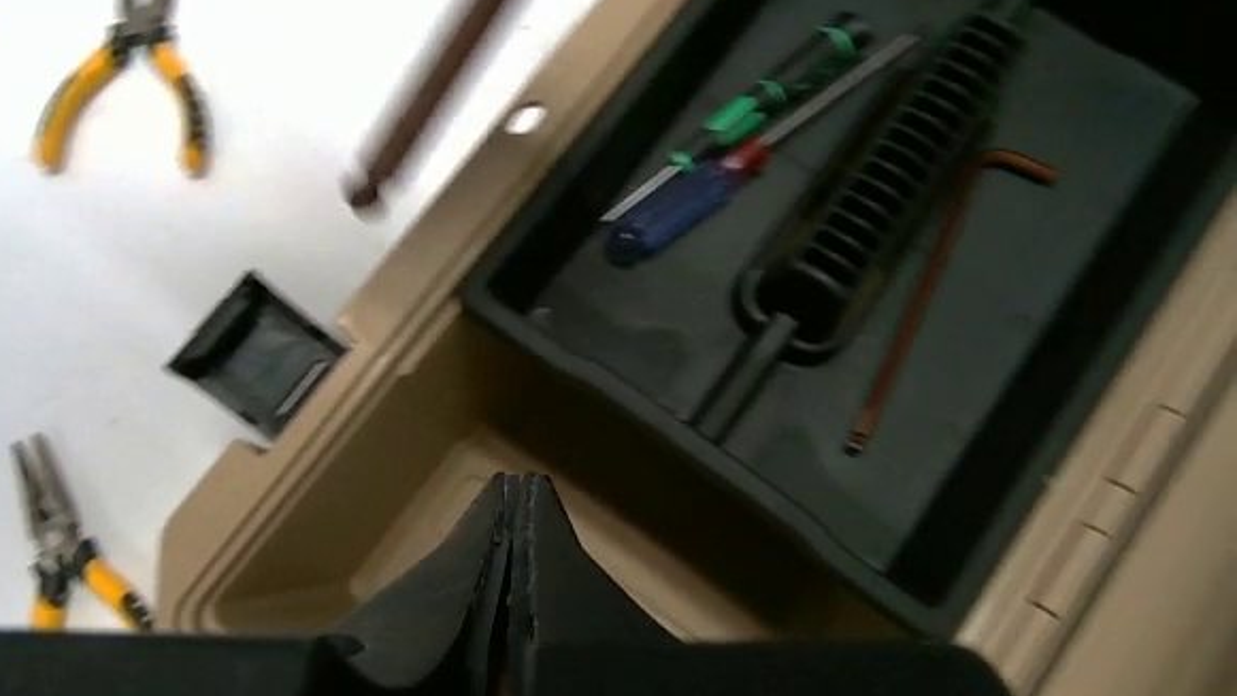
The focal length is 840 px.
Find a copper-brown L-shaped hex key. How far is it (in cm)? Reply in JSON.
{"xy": [1008, 160], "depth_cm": 34.1}
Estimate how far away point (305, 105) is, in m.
0.495
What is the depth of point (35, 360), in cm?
47.0
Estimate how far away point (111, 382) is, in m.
0.467
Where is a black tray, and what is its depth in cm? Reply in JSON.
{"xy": [1120, 92], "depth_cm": 34.8}
